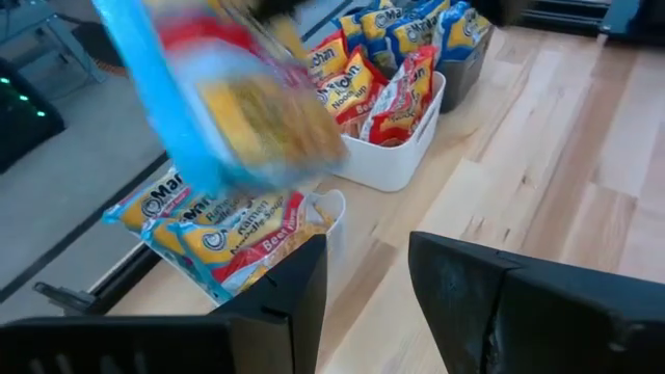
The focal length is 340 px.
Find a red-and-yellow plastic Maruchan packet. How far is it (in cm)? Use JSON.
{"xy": [405, 99], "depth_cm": 35.5}
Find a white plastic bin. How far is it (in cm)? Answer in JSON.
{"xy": [379, 166], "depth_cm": 36.8}
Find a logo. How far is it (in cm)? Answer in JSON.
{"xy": [213, 239], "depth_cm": 28.2}
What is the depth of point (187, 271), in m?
0.302
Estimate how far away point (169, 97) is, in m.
0.124
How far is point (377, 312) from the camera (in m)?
0.315
